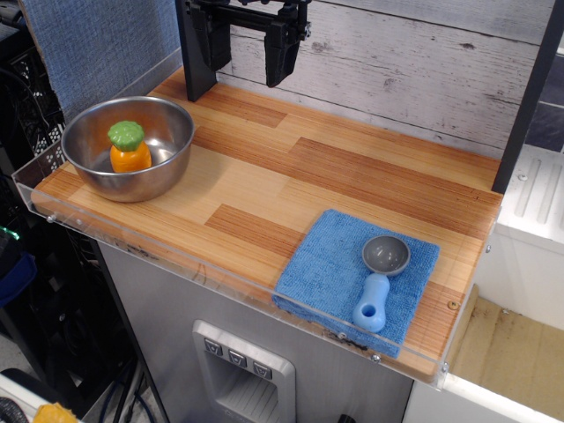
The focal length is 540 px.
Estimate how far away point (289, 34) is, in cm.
37.3
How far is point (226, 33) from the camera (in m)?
0.418
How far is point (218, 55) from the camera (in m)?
0.420
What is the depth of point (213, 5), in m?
0.397
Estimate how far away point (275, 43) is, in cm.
37.3
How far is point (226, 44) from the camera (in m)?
0.424
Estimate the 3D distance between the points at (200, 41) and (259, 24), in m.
0.053
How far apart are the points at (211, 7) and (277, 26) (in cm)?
6.3
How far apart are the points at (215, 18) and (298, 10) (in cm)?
7.1
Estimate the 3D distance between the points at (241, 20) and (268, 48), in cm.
3.2
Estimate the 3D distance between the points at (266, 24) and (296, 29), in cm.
2.4
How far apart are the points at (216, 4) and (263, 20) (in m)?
0.046
